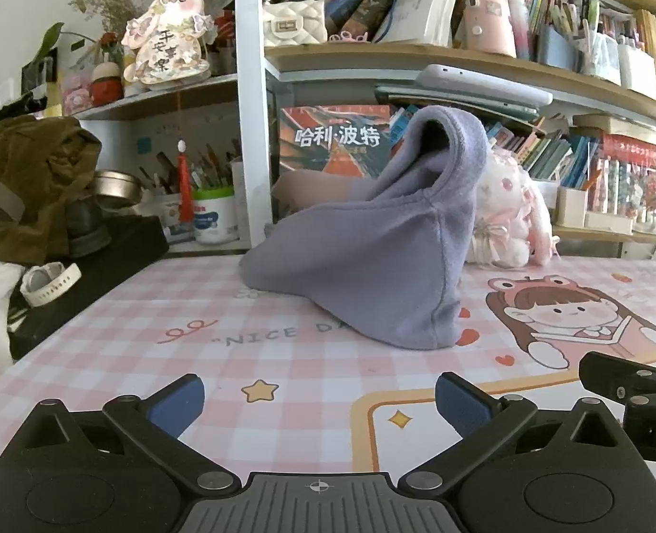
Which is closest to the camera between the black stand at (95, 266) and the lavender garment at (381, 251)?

lavender garment

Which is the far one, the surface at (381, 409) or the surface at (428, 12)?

surface at (428, 12)

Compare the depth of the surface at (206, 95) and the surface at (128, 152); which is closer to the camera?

surface at (206, 95)

